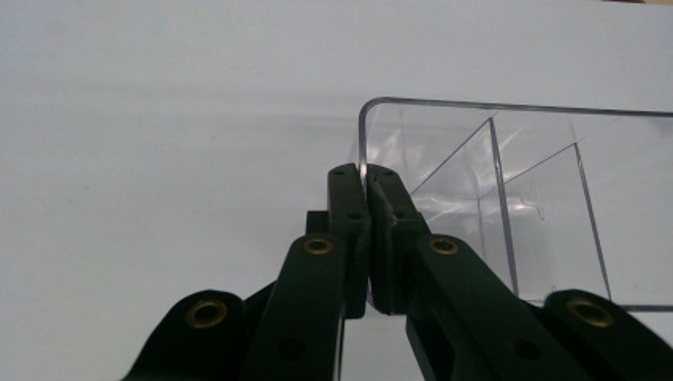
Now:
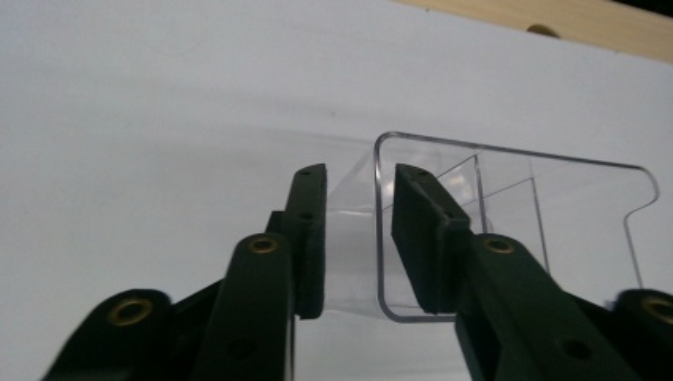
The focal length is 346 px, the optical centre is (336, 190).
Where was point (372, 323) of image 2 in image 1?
hidden
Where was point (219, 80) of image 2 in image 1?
[293, 87]
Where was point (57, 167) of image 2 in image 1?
[164, 180]
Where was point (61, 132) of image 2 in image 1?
[163, 149]
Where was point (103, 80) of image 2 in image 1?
[193, 98]
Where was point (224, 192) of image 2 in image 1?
[307, 194]
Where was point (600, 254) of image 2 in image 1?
out of view
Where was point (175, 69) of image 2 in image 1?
[252, 81]
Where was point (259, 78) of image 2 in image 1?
[329, 81]
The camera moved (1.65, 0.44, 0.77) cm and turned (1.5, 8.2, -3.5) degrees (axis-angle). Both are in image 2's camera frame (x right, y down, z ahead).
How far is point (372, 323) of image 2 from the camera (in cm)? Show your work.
In image 1: hidden, so can't triangulate
Depth by eye ≈ 19.9 cm
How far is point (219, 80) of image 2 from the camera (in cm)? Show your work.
In image 1: (293, 87)
Lens distortion: small
Corrected for the turn = (293, 87) rotated by (-1.5, -8.2, 3.5) degrees = (248, 90)
Shift in x = 248 − 219 = 29 px
Pixels from centre = 248 − 336 = -88 px
Depth = (focal length × move right − pixels from centre × move ahead) / shift = (346 × 1.65 − (-88) × 0.77) / 29 = (570.9 − (-67.76)) / 29 = 638.66 / 29 = 22.0 cm
